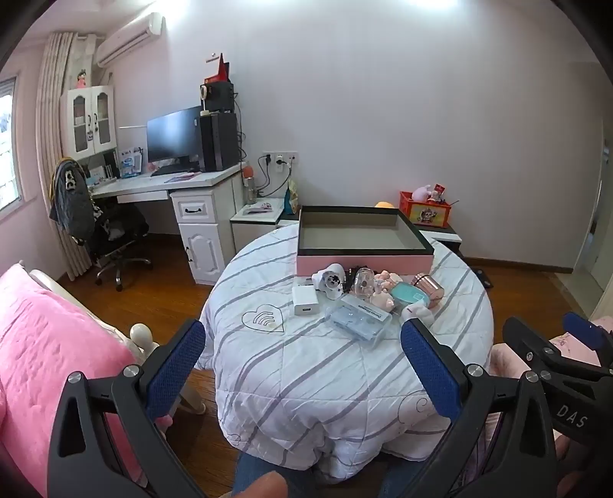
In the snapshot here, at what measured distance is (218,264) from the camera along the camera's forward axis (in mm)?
1427

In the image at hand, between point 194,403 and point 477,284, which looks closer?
point 477,284

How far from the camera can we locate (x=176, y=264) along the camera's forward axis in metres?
1.75

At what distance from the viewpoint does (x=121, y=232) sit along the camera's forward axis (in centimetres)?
138.7

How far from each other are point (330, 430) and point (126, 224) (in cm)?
188.7

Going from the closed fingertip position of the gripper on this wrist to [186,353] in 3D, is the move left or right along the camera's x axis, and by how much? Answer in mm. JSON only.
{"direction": "left", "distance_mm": 50}

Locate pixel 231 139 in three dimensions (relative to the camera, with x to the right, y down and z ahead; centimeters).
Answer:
(-45.1, -73.2, 136.4)

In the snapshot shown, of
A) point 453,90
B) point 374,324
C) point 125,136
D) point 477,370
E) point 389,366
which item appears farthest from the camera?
point 125,136

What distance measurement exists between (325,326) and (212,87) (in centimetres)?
146.7

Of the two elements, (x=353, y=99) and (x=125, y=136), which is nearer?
(x=353, y=99)

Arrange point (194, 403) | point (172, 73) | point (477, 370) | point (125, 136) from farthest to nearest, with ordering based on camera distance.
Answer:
point (125, 136) → point (172, 73) → point (194, 403) → point (477, 370)

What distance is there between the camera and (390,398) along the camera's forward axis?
0.767ft

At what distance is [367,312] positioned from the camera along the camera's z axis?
325 millimetres

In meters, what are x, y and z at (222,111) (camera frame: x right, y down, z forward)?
(-0.485, -0.863, 1.206)

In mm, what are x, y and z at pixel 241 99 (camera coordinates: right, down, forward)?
(-414, -1071, 1371)

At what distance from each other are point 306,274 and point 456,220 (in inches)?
64.79

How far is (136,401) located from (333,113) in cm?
163.5

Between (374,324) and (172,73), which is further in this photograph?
(172,73)

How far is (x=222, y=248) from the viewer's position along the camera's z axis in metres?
1.36

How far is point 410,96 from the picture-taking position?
118.8 cm

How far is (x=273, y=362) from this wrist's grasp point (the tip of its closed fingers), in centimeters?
19.7

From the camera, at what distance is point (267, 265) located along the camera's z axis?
48.5 cm

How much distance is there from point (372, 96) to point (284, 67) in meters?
0.62

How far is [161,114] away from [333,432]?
220.2 cm

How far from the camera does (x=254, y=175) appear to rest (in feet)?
5.35

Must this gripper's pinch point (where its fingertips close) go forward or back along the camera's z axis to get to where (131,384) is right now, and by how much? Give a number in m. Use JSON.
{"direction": "back", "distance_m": 0.075}

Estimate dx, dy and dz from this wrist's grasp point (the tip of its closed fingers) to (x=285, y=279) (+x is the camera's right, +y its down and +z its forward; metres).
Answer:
(-0.029, 0.017, 0.316)
